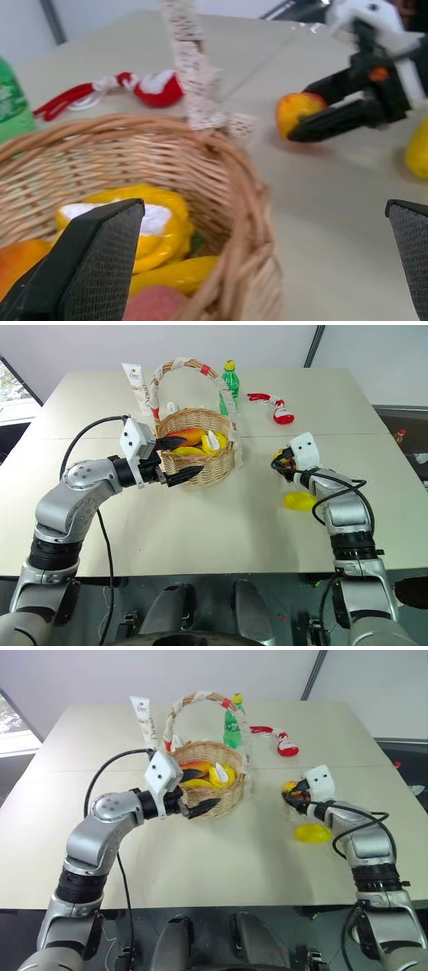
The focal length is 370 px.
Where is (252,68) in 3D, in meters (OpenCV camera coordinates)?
(0.056, -0.133, 0.537)

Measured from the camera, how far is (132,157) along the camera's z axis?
25.5 cm

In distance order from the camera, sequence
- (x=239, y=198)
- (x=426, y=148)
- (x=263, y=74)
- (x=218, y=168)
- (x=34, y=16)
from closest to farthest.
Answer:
1. (x=239, y=198)
2. (x=218, y=168)
3. (x=426, y=148)
4. (x=263, y=74)
5. (x=34, y=16)

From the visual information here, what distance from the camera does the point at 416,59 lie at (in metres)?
0.26

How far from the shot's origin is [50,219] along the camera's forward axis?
262 mm

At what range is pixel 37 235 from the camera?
25.7 cm

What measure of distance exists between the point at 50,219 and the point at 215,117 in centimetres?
14.7

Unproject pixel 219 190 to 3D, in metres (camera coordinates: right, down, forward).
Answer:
(0.004, 0.018, 0.219)

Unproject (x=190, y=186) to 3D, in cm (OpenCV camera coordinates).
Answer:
(-1.5, 1.7, 23.9)

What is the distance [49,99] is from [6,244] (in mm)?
333

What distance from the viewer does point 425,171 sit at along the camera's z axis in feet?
0.96

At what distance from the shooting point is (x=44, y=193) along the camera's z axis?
255 mm

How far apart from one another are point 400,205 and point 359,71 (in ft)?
0.64

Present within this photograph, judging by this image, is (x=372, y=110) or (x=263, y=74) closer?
(x=372, y=110)

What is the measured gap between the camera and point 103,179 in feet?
0.87

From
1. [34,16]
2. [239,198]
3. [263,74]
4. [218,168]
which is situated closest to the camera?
[239,198]

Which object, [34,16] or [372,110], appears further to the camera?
[34,16]

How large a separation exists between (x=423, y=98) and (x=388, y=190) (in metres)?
0.08

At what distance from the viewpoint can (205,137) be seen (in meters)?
0.20

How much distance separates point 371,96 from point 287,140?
11.7 centimetres

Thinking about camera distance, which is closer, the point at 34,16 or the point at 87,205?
the point at 87,205

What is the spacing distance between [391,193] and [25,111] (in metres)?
0.33

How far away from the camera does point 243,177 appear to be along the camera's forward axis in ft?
0.56
